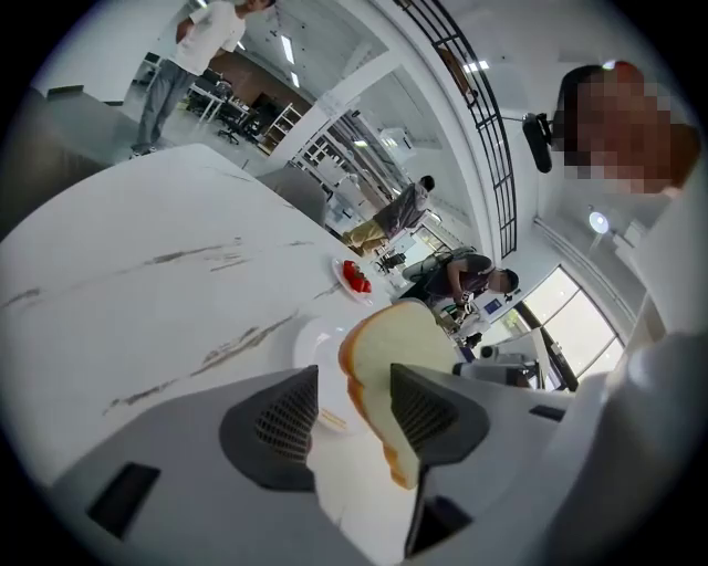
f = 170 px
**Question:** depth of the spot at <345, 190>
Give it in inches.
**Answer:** 80.6 in

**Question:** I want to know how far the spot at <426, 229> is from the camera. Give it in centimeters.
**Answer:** 456.8 cm

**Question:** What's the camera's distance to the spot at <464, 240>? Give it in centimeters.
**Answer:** 371.8 cm

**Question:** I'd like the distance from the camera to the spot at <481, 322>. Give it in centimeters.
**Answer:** 311.9 cm

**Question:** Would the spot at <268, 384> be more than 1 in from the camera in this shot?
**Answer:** Yes

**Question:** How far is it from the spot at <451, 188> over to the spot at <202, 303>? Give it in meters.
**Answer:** 3.636 m

